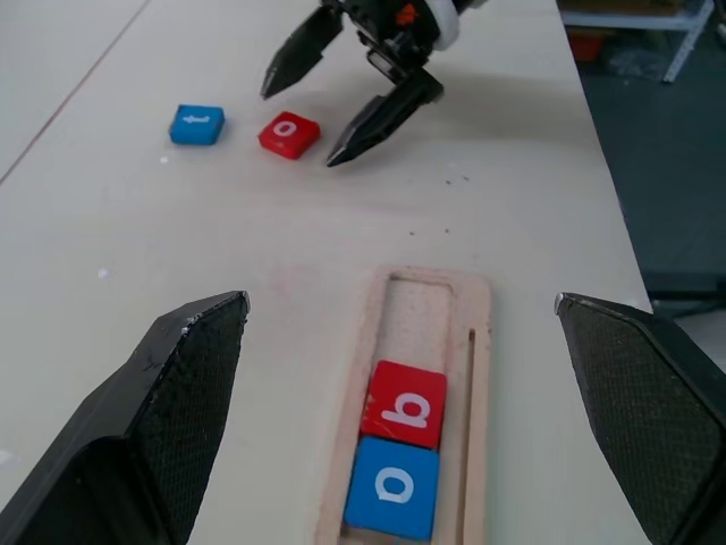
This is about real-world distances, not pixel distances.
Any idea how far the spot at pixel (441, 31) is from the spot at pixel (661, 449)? About 10 inches.
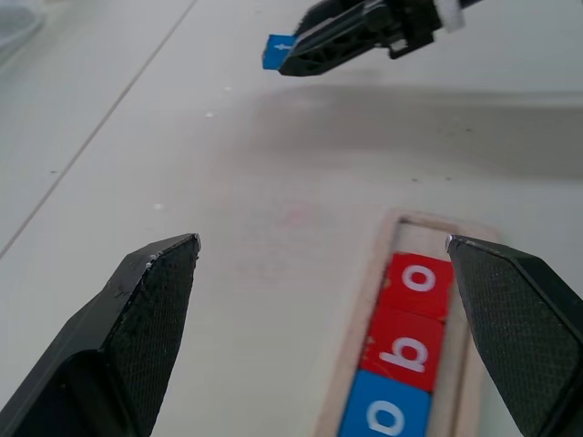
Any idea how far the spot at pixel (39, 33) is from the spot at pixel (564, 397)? About 22 inches.
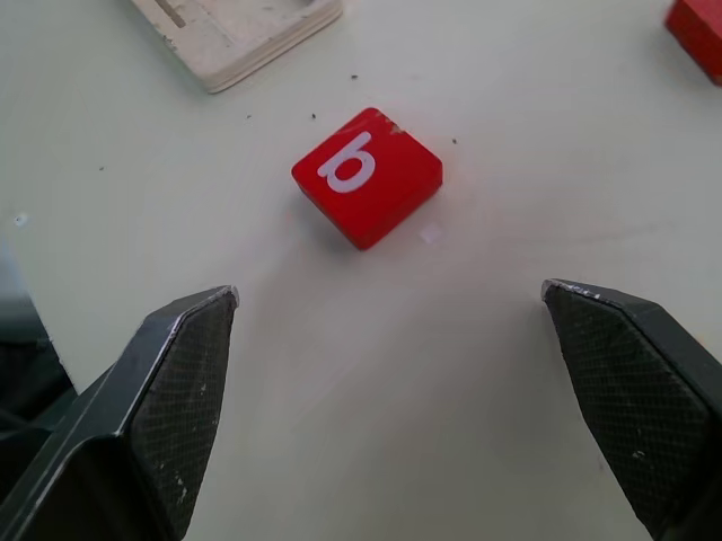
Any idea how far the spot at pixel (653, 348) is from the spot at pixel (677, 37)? About 4 inches.
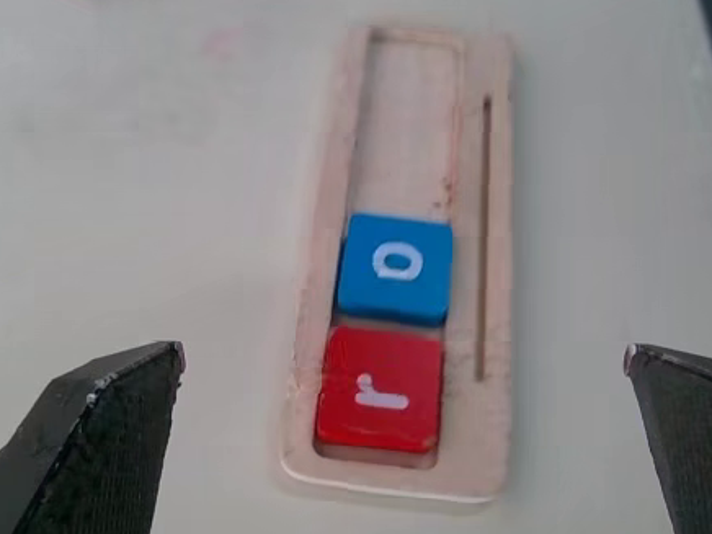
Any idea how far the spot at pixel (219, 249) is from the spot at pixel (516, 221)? About 4 inches.
